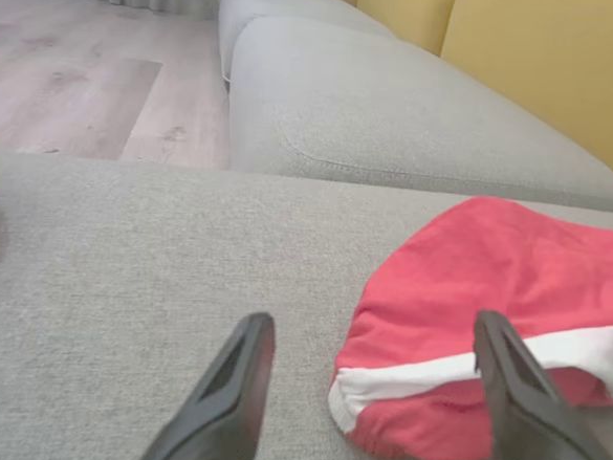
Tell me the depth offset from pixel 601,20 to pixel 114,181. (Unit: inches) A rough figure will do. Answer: -21 inches
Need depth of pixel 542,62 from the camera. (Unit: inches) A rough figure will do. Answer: 43 inches
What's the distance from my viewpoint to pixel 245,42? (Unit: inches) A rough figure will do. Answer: 53 inches
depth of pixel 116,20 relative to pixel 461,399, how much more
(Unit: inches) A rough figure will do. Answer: 110 inches
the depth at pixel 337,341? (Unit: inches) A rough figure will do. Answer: 9 inches
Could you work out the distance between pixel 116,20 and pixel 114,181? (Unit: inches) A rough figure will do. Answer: 115 inches
